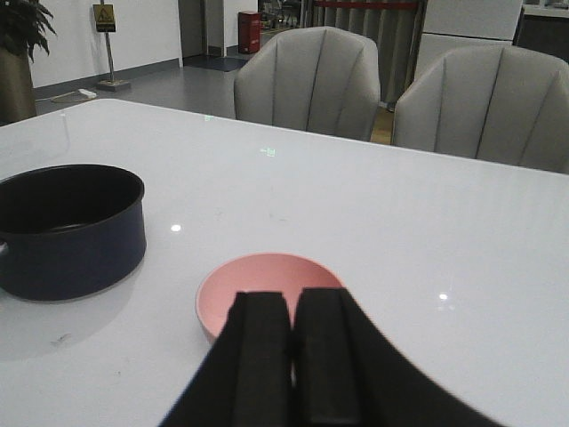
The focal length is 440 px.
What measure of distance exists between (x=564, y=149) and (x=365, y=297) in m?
0.886

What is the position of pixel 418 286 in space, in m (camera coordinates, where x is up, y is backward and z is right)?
(-0.094, -0.497, 0.154)

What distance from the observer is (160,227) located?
1.928ft

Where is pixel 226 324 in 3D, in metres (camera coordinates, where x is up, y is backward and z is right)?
(-0.026, -0.096, -0.012)

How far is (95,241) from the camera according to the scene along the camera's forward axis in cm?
43.3

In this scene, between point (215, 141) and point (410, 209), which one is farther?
point (215, 141)

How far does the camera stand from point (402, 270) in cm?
52.2

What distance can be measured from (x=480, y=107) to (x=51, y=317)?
1186 mm

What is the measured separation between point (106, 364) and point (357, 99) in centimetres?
109.9

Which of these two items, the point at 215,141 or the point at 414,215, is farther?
the point at 215,141

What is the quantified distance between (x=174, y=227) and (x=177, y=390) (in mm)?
265

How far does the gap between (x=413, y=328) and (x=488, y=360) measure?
69mm

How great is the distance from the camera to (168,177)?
732 millimetres

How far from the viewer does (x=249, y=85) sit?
4.634ft

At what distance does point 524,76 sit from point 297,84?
65.5 cm

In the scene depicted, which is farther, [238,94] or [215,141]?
[238,94]

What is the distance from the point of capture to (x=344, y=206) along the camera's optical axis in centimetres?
66.1

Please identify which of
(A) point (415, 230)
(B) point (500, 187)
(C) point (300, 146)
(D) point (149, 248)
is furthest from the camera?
(C) point (300, 146)

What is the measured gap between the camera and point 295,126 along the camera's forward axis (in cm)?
148.5

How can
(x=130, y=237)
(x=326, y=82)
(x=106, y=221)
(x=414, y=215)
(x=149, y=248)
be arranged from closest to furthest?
(x=106, y=221), (x=130, y=237), (x=149, y=248), (x=414, y=215), (x=326, y=82)

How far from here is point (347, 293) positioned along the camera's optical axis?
0.110m

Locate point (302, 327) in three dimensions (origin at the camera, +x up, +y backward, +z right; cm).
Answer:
(-2.7, -9.7, 0.5)

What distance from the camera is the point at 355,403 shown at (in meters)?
0.077
